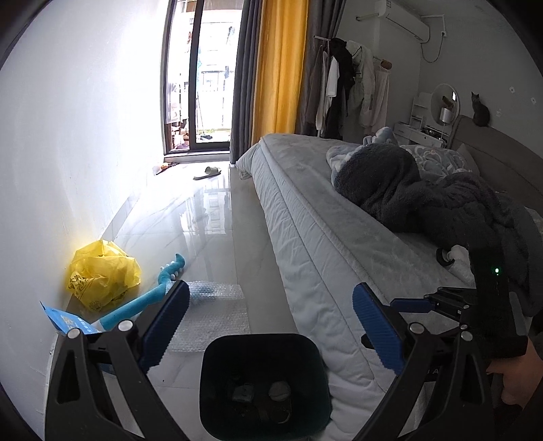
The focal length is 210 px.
Query: How much more remote from the camera is the crumpled yellow plastic bag near (102, 271) than the dark teal trash bin near (258, 338)? (in millimeters)
Result: ~223 mm
Query: pixel (404, 226) vs the slipper near (208, 172), which is further away
Result: the slipper near (208, 172)
Query: How much is the distance from the crumpled yellow plastic bag near (102, 271) to the slipper near (208, 172)? (in millimeters)
Result: ~1277 mm
Query: Please report the distance between the lens and the bed near (322, 221). (in millimeters)
Result: ~450 mm
Query: Can you tell if the dark blanket near (407, 190) is more than 700 mm away from the camera? Answer yes or no.
Result: no
Query: What's the depth to pixel (428, 220)? (in millimeters)
Result: ~369 mm
Query: Estimate depth: the pale crumpled wad near (280, 390). (in millimeters)
Result: ~447 mm
